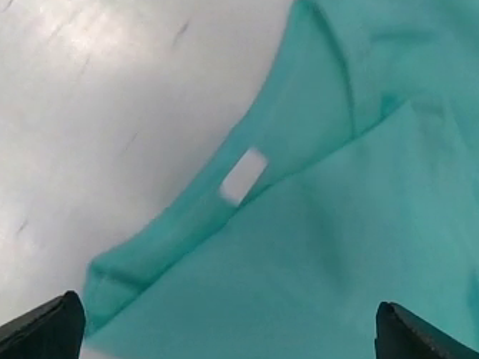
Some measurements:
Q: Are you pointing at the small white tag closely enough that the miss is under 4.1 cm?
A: no
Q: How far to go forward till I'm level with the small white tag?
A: ~13.2 cm
